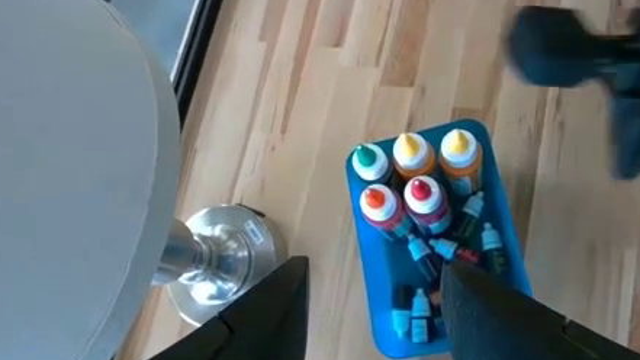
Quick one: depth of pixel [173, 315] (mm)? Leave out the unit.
515
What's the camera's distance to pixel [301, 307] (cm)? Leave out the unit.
8.8
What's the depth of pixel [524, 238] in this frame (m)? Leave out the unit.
0.414
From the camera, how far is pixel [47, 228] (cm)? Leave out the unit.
17.0
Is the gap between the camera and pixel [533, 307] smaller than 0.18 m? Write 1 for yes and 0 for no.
1
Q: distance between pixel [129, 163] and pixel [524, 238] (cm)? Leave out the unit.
34.7
